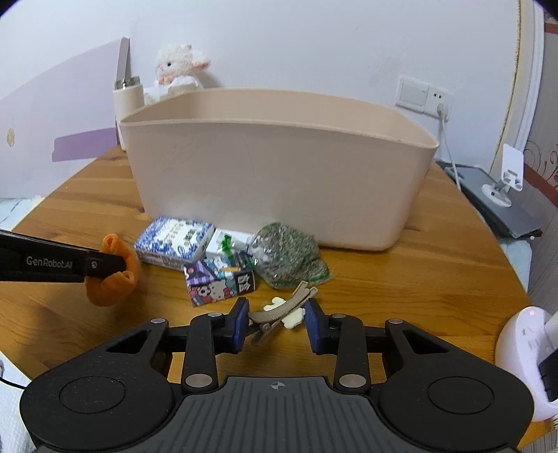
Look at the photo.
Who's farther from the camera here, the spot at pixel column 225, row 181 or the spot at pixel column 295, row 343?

spot at pixel column 225, row 181

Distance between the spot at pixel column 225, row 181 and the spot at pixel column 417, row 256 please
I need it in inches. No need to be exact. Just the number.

8

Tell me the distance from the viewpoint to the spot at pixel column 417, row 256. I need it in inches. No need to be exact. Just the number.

10

